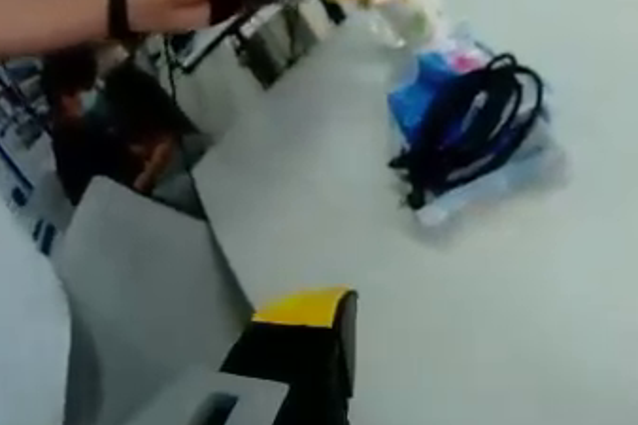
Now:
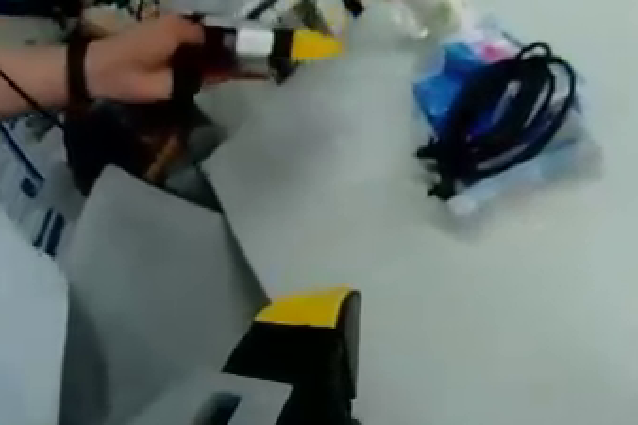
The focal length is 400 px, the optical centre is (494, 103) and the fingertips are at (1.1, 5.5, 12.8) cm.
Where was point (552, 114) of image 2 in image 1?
[519, 124]
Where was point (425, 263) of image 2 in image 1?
[402, 271]
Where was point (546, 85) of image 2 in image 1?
[513, 96]
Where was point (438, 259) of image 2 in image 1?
[413, 268]
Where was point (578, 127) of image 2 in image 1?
[545, 136]
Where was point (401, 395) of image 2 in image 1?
[382, 399]
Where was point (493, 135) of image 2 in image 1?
[462, 145]
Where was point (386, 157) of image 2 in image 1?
[362, 166]
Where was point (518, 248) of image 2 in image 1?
[488, 257]
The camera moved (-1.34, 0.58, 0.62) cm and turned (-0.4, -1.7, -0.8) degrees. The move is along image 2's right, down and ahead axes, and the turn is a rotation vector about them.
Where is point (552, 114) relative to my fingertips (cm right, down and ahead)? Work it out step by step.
In image 1: (519, 124)
Lens distortion: small
With the camera's turn undone = (519, 124) rotated by (0.4, 1.7, 0.8) degrees = (531, 122)
Shift in x = 531 - 552 = -21 px
Pixels from centre = 531 - 494 = 37 px
Depth = (focal length · move right - pixels from centre · move ahead) / shift = (400 · (-1.34) - 37 · 0.62) / (-21) = (-536 - 22.94) / (-21) = -558.94 / (-21) = 26.6 cm
Right of the camera = (x - centre x) · depth / focal length = (552 - 494) · 26.6 / 400 = 3.9 cm
Down from the camera = (y - centre y) · depth / focal length = (114 - 103) · 26.6 / 400 = 0.7 cm
Offset = (right, down, depth) - fingertips = (3.9, 0.7, 26.6) - (1.1, 5.5, 12.8) = (2.8, -4.8, 13.8) cm
Between the fingers? no
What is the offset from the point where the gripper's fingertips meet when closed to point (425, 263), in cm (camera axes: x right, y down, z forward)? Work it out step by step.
In image 1: (402, 271)
Lens distortion: too large to triangulate
Estimated depth ≈ 24.3 cm
Right of the camera ≈ -4.5 cm
Down from the camera ≈ 10.4 cm
Offset = (right, down, depth) - fingertips = (-4.5, 10.4, 24.3) - (1.1, 5.5, 12.8) = (-5.6, 4.9, 11.5) cm
Between the fingers? no
